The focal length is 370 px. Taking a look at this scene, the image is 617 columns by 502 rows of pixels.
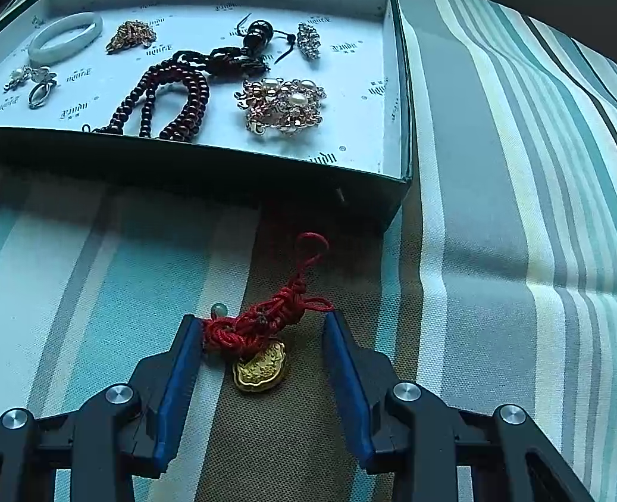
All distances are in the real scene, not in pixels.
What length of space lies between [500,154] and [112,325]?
0.211 m

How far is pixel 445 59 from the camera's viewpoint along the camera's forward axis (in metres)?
0.229

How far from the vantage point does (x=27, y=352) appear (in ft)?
0.364

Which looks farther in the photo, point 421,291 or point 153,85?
point 153,85

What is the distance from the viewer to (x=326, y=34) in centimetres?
22.2

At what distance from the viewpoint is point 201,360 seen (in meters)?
0.120

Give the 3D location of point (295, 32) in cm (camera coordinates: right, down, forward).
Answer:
(-0.5, -15.2, 22.1)

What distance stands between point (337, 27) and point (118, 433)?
0.269 meters

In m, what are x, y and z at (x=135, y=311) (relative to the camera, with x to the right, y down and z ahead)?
(-0.065, 0.024, 0.126)

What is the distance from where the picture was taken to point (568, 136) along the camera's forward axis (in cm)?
20.3

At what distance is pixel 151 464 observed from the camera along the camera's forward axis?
6.2 cm

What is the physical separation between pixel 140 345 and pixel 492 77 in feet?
0.916

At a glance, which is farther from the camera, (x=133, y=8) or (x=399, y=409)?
(x=133, y=8)

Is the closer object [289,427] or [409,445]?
[409,445]

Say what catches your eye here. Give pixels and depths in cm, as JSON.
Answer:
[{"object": "gold lock pendant", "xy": [260, 372], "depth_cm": 11.6}]

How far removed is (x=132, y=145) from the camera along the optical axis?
12.2 centimetres

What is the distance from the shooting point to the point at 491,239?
0.504ft

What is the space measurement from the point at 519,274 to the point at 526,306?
1.7 centimetres
